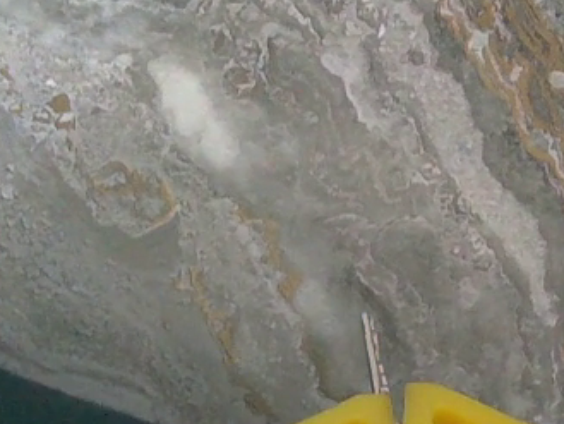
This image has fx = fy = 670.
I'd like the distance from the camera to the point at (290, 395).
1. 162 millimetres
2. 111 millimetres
1

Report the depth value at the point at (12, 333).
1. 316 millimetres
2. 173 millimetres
2

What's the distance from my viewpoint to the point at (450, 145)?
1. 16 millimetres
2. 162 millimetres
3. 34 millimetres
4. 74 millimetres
2

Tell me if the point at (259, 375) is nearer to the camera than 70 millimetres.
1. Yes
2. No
2

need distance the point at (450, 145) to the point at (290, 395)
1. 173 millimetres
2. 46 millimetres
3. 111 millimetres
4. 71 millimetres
4

